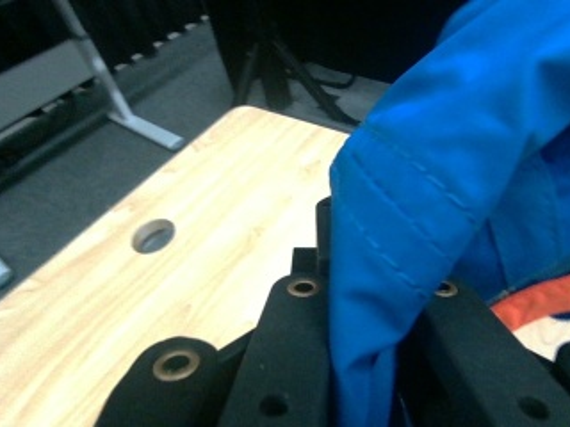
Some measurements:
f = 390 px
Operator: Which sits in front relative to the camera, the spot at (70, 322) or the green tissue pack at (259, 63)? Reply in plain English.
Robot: I can't see the green tissue pack here.
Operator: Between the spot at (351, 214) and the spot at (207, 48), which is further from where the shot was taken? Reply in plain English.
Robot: The spot at (207, 48), I'd say.
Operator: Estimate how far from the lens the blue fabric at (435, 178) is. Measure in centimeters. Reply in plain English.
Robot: Somewhere near 6.0 centimeters.
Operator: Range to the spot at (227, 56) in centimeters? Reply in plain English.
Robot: 143.1 centimeters, roughly.
